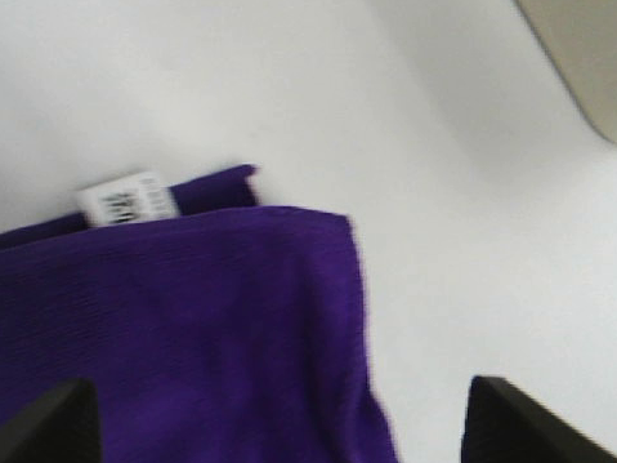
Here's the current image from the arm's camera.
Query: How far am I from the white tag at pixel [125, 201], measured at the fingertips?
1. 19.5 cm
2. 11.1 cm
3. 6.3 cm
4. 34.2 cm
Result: 2
